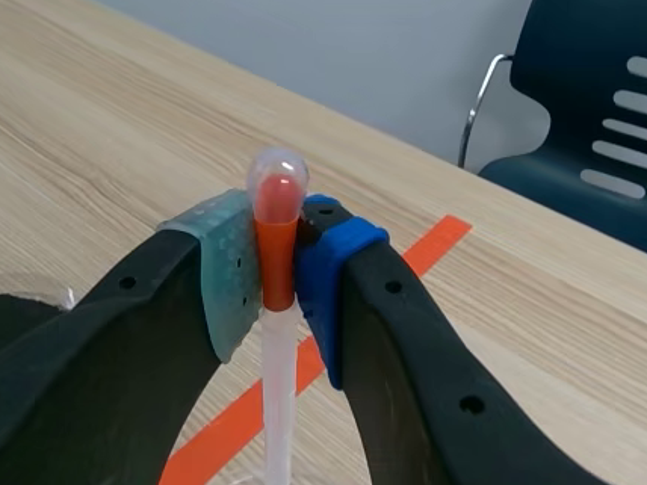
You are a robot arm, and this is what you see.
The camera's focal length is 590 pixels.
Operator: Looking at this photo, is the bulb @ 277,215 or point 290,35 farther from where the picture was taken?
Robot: point 290,35
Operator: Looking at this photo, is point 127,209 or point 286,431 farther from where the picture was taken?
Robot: point 127,209
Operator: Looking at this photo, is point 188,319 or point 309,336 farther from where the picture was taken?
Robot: point 309,336
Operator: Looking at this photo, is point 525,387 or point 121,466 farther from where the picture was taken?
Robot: point 525,387
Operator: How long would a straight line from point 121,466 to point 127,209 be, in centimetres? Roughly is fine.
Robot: 34
